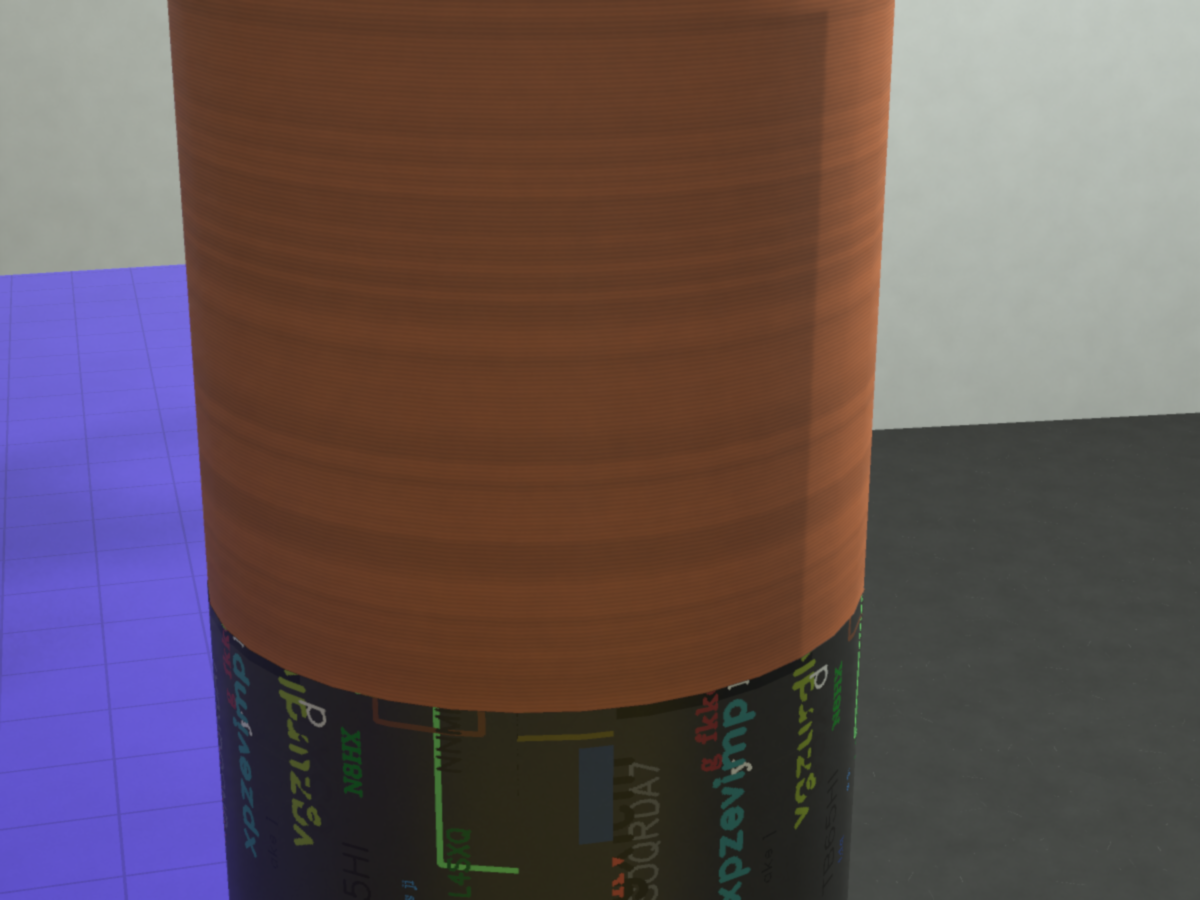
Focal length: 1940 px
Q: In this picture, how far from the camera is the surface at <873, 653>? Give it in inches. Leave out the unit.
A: 96.1
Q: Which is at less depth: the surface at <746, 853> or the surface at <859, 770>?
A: surface at <746, 853>
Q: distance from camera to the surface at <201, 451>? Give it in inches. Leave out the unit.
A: 9.5
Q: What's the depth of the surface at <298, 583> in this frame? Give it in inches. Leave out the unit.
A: 8.9
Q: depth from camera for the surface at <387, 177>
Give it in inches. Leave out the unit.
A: 8.0
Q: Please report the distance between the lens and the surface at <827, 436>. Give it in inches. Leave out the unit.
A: 9.0
